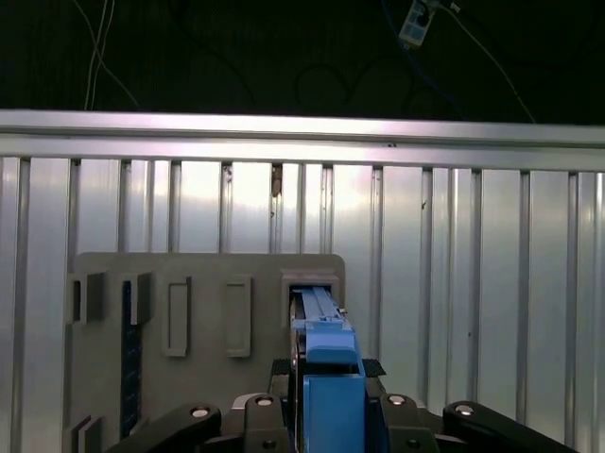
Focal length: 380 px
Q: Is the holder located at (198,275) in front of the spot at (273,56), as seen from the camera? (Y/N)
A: Y
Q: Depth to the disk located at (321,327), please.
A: roughly 14.4 centimeters
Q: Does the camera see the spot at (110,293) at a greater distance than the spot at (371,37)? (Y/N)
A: N
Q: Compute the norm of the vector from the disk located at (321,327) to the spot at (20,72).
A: roughly 135.9 centimeters
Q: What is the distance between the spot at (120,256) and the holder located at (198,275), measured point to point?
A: roughly 6.1 centimeters
